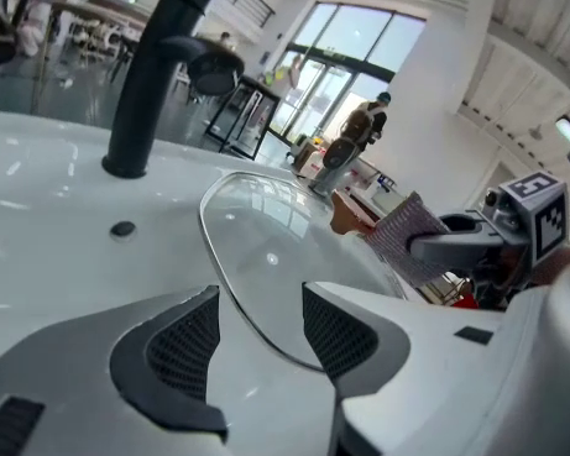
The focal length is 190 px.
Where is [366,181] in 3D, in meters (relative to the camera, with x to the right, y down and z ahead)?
(1.362, -0.734, 2.926)

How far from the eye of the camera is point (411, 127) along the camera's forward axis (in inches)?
104.65

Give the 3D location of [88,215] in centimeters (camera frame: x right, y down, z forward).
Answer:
(-13.8, -0.2, 9.1)

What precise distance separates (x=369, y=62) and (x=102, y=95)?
4.785 meters

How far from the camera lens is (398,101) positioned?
8.709ft

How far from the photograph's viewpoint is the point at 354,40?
2943 millimetres

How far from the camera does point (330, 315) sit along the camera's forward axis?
0.081 m

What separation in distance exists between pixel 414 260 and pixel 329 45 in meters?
5.540

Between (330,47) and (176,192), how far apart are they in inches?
215.65

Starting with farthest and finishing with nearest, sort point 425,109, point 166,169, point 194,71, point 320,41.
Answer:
point 320,41 → point 425,109 → point 166,169 → point 194,71

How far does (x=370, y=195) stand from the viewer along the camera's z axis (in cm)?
113.7

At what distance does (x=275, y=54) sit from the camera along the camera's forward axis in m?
3.788

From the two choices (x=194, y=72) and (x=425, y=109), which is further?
(x=425, y=109)

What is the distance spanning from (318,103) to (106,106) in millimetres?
4189

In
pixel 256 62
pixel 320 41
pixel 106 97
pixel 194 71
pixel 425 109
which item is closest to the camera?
pixel 194 71

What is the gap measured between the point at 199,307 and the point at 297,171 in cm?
296.5

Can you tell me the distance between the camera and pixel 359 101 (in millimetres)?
3297

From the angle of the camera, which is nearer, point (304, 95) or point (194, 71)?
point (194, 71)

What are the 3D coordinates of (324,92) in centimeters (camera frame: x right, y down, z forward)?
(103.2, -314.4, 365.2)

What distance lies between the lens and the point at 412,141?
2.706 metres

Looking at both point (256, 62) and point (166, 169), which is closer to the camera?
point (166, 169)

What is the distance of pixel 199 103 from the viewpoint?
273.0cm

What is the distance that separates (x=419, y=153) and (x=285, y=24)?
5018 millimetres
